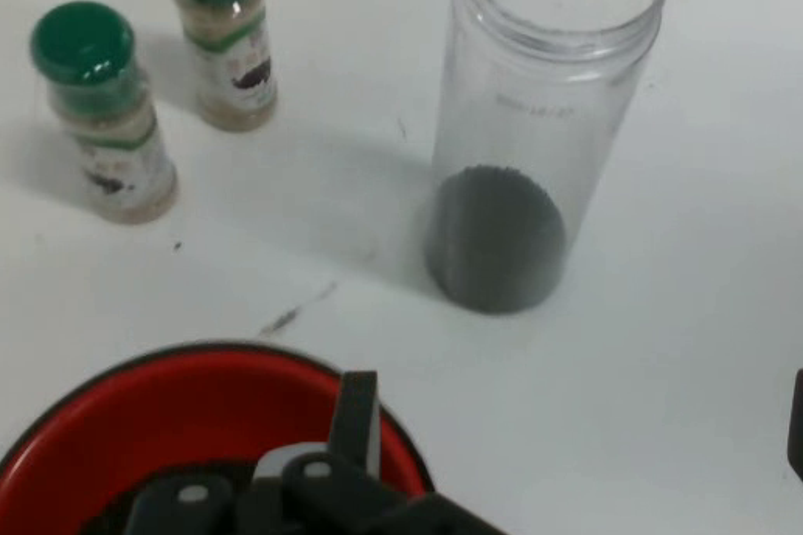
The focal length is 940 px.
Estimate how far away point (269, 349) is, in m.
0.338
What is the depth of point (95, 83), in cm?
33.9
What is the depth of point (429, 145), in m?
0.452
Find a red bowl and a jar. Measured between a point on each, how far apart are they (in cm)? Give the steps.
Red bowl: at (199, 402), depth ≈ 34.5 cm
Jar: at (558, 3), depth ≈ 28.7 cm
Difference across the image ≈ 17.8 cm
Depth difference = 34.5 − 28.7 = 5.8 cm
Straight-line distance = √(difference across the image² + depth difference²) = √(17.8² + 5.8²) = 18.7 cm
